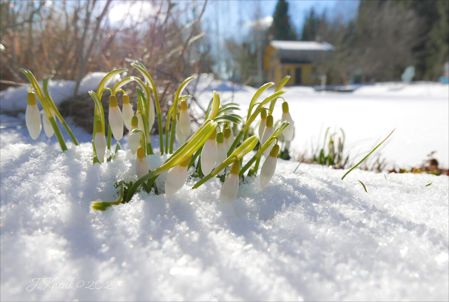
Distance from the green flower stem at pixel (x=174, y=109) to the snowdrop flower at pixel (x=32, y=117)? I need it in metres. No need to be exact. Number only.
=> 0.09
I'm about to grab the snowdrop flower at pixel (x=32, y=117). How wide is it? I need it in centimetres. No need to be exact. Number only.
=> 1
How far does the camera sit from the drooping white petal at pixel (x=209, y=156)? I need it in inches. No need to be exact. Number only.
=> 8
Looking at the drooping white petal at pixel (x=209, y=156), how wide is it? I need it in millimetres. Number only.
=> 8
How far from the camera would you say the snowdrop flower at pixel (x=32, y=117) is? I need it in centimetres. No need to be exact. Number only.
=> 25
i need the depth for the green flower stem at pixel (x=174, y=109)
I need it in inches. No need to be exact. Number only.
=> 10
